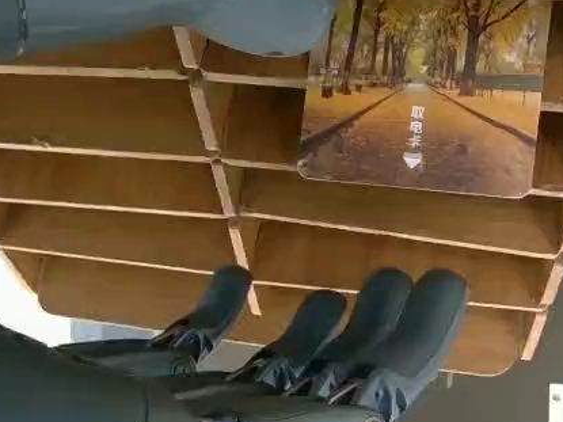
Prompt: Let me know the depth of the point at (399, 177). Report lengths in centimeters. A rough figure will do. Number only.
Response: 13

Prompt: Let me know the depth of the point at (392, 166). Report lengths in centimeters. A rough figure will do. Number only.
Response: 13

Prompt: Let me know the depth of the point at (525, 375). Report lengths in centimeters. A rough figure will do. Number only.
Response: 32

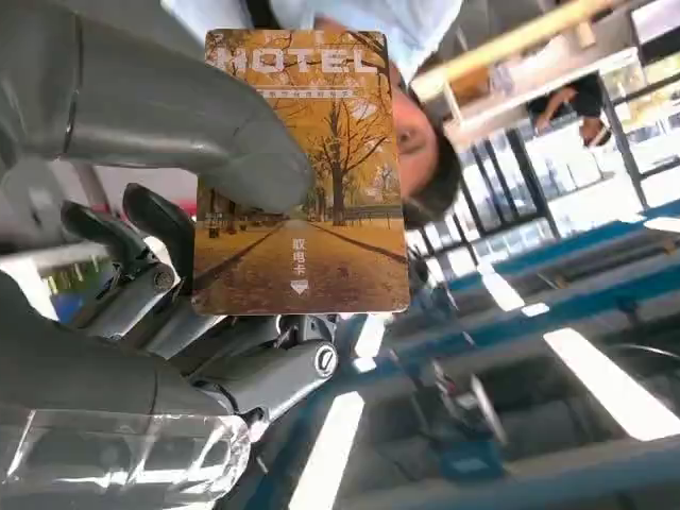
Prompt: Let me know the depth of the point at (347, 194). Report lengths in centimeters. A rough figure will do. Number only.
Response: 12

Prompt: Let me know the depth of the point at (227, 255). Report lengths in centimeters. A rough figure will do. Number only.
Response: 12

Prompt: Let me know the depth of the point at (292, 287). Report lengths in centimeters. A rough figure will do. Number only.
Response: 12

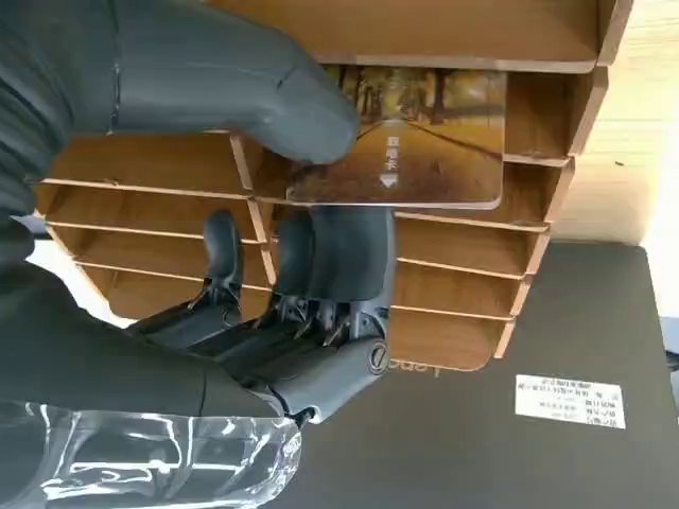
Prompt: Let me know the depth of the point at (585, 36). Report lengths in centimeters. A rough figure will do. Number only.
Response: 10

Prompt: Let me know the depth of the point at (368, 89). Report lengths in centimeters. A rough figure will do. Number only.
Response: 13

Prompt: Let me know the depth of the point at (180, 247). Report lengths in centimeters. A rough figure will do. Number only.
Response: 22

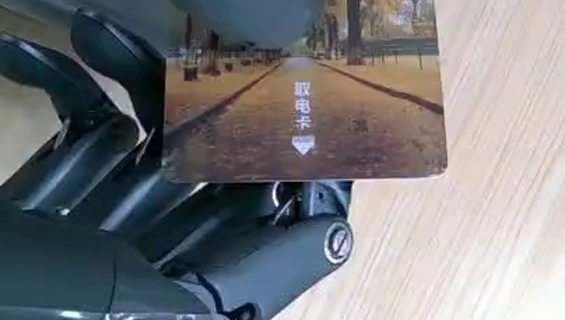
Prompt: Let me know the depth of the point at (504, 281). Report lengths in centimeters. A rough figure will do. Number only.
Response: 26

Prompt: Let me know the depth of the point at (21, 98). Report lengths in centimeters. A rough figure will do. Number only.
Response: 17

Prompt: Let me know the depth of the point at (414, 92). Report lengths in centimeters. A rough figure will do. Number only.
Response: 12

